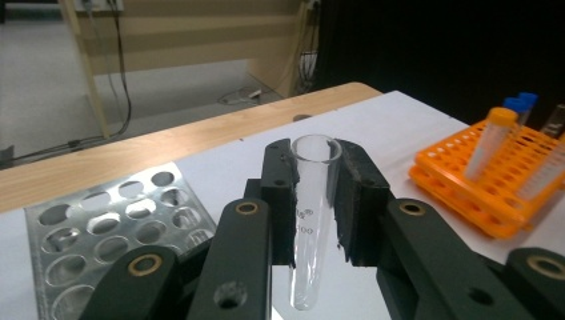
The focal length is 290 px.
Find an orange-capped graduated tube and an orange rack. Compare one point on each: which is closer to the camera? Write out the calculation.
Orange-capped graduated tube: at (501, 118), depth: about 27.1 cm
Orange rack: at (483, 199), depth: about 30.0 cm
Compare the depths: 27.1 < 30.0
Closer: orange-capped graduated tube
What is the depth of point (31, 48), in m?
2.327
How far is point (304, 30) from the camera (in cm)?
176.4
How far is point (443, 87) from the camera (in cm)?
114.1
